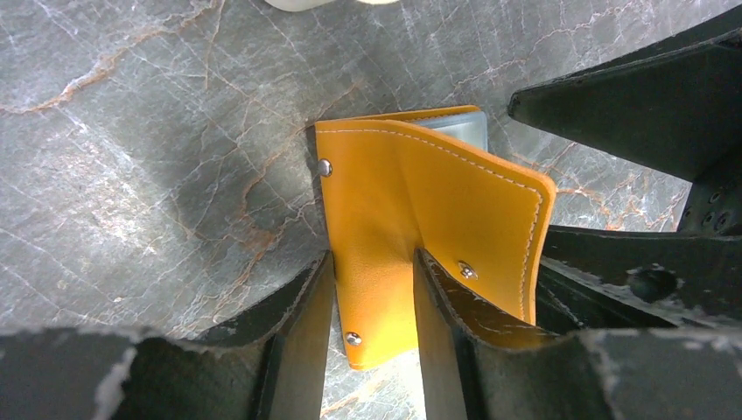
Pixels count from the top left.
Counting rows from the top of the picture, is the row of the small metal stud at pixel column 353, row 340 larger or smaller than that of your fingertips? larger
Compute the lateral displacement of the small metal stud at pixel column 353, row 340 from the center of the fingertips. left by 0.8 centimeters
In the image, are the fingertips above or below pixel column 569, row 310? above
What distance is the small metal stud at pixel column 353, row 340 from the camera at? 15.7 centimeters
